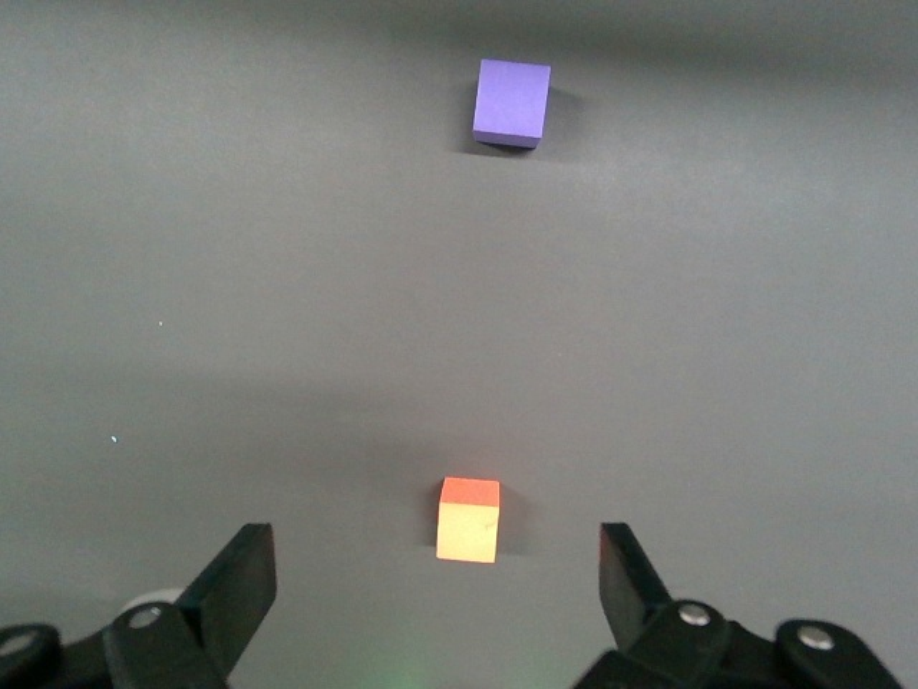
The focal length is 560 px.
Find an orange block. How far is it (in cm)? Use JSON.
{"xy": [471, 521], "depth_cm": 55.9}
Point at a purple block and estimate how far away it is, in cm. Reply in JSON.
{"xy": [511, 104], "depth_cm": 48.3}
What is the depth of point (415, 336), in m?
0.588
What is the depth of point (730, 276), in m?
0.558
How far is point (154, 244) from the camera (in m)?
0.585
